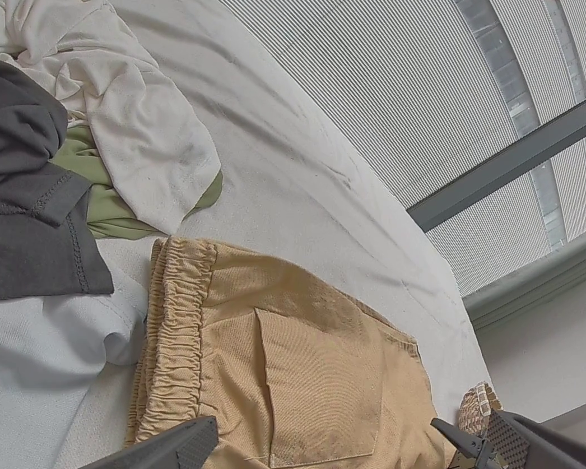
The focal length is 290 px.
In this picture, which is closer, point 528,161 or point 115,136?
point 115,136

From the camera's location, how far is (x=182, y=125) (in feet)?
0.957

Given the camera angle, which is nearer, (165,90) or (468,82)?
(165,90)

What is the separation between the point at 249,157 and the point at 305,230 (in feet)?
0.436

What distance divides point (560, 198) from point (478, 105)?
0.735 meters

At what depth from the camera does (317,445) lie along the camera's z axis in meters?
0.168

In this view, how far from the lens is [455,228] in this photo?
4.510 feet

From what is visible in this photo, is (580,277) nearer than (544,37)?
No

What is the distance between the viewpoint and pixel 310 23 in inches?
38.36

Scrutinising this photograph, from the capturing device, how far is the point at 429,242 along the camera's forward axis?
53.05 inches

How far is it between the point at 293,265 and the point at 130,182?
15.2cm

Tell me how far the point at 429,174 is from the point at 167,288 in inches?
55.90

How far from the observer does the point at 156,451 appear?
0.203 ft

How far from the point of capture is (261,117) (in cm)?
53.5

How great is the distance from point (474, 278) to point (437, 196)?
0.634 meters

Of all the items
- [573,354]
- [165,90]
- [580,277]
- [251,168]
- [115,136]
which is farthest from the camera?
[580,277]

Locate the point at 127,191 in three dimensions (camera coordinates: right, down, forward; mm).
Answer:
(-133, -36, 225)

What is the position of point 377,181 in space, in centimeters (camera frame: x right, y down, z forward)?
(31.9, -20.7, 108.4)

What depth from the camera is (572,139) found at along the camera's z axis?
964 mm

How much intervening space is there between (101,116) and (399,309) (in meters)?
0.551

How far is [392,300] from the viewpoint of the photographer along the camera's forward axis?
0.540 metres

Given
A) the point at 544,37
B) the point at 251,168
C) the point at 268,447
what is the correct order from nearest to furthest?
the point at 268,447 < the point at 251,168 < the point at 544,37

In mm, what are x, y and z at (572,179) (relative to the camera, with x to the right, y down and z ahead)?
(1456, -353, 1109)
